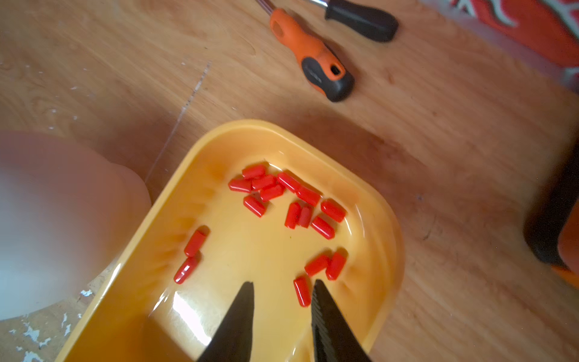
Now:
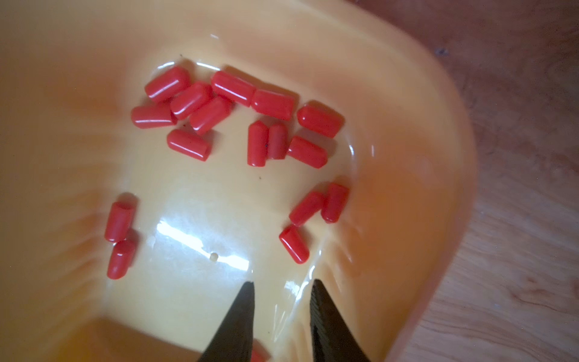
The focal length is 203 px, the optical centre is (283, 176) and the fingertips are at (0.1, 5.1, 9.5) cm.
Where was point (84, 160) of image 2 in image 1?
[197, 199]
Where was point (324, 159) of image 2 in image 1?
[332, 234]
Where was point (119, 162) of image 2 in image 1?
[210, 206]
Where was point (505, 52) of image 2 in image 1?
[458, 208]
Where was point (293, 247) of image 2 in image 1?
[301, 293]
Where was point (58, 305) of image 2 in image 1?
[136, 291]
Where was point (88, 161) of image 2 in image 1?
[197, 201]
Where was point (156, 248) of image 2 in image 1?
[209, 269]
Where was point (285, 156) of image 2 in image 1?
[308, 226]
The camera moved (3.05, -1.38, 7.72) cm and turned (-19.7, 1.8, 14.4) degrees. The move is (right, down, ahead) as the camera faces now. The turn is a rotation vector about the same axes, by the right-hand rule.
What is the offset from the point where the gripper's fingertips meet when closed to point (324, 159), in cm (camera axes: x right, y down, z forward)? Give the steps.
Same point in image 1: (332, 234)
Lens distortion: small
Corrected for the turn = (332, 234) rotated by (19.7, -1.8, -14.4) degrees = (328, 151)
Disparity in y = 151 - 159 = -8 px, too small to triangulate
Depth by eye ~ 12.0 cm
Right of the camera = (x - centre x) * depth / focal length = (324 - 283) * 12.0 / 203 = 2.4 cm
Down from the camera = (y - centre y) * depth / focal length = (159 - 176) * 12.0 / 203 = -1.0 cm
Offset = (right, down, depth) - fingertips = (2.4, -1.0, 12.0) - (0.1, 5.1, 9.5) = (2.3, -6.1, 2.5) cm
Between the fingers? no
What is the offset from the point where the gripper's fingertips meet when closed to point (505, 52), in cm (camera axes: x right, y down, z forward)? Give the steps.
Same point in image 1: (458, 208)
Lens distortion: small
Corrected for the turn = (458, 208) rotated by (19.7, -1.8, -14.4) degrees = (448, 93)
Disparity in x = 448 - 505 = -57 px
Pixels from centre = 448 - 283 = 165 px
Depth = (focal length * move right - pixels from centre * move ahead) / disparity = (203 * 3.05 - 165 * 7.72) / (-57) = (619.15 - 1273.8) / (-57) = -654.65 / (-57) = 11.5 cm
Right of the camera ~ 12.7 cm
Down from the camera ~ -6.6 cm
Offset = (right, down, depth) - fingertips = (12.7, -6.6, 11.5) - (0.1, 5.1, 9.5) = (12.6, -11.7, 2.0) cm
Between the fingers? no
